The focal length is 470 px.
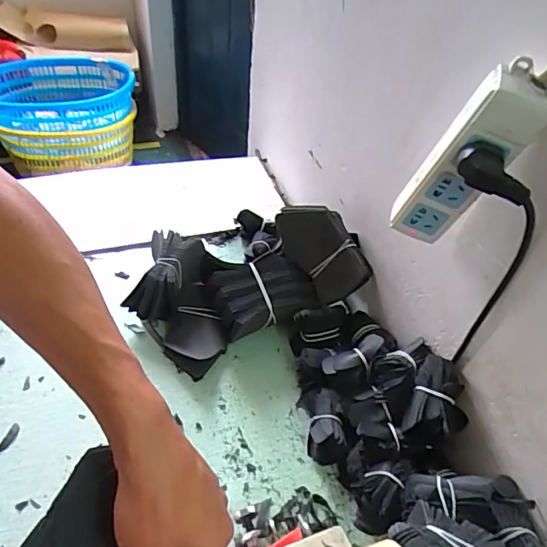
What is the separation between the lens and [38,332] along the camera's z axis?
28.8 cm

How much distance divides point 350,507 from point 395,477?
74 mm

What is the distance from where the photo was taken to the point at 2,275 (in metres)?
0.28

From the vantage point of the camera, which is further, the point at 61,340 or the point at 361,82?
the point at 361,82

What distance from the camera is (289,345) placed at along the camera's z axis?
2.171ft

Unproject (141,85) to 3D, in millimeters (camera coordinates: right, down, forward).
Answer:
(-598, -847, 2161)

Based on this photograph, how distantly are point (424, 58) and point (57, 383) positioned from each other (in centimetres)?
61.3

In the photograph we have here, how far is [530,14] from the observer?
553mm

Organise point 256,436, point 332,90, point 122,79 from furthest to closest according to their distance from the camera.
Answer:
point 122,79
point 332,90
point 256,436

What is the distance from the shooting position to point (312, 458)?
54.7cm

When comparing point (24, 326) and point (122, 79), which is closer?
point (24, 326)

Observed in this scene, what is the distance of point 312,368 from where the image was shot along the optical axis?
23.44 inches

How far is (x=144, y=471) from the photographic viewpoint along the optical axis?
0.26 metres

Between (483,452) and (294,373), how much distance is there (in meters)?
0.24

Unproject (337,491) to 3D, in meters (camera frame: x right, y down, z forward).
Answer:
(0.073, 0.248, 0.527)

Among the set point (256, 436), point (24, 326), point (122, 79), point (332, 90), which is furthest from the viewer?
point (122, 79)

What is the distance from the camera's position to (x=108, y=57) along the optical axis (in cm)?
198.7

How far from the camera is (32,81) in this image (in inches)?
75.72

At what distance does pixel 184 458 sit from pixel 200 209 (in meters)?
0.72

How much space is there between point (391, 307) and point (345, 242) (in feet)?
0.35

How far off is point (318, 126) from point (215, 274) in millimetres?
365

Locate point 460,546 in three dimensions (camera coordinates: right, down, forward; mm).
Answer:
(149, 219, 372)
